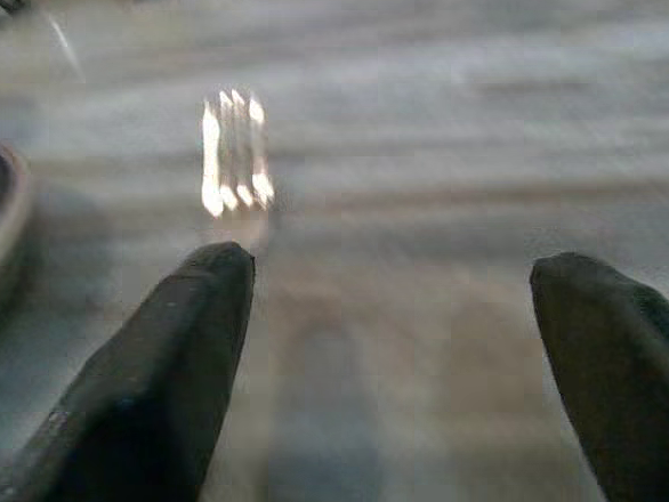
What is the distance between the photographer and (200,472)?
0.240 feet

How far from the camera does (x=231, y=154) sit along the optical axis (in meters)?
0.181

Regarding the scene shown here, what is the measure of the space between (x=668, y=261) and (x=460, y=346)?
0.058 meters

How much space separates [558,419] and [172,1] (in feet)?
1.305

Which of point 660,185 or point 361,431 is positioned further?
point 660,185

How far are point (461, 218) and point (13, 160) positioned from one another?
5.57 inches

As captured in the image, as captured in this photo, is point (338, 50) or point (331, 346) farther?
point (338, 50)

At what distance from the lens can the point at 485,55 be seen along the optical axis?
0.682 ft

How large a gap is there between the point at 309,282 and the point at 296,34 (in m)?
0.193

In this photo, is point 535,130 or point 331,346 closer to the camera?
point 331,346

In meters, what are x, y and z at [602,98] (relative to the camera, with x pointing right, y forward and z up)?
(0.099, 0.168, 0.057)

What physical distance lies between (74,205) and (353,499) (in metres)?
0.147

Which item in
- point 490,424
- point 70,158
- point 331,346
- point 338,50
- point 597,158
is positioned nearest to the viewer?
point 490,424

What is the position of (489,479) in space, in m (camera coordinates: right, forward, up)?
(0.028, 0.085, -0.042)

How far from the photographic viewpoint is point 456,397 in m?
0.098

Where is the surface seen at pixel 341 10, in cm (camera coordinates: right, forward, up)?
(0.5, 28.2, 14.9)

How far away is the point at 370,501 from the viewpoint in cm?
8.7

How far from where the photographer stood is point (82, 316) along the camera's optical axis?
0.433ft

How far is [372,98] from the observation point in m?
0.196

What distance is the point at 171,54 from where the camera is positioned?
0.908ft

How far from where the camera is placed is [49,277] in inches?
5.75

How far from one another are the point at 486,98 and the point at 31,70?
0.288 meters

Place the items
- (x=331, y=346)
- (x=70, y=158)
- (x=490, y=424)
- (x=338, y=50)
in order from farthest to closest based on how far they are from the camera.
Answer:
(x=338, y=50)
(x=70, y=158)
(x=331, y=346)
(x=490, y=424)
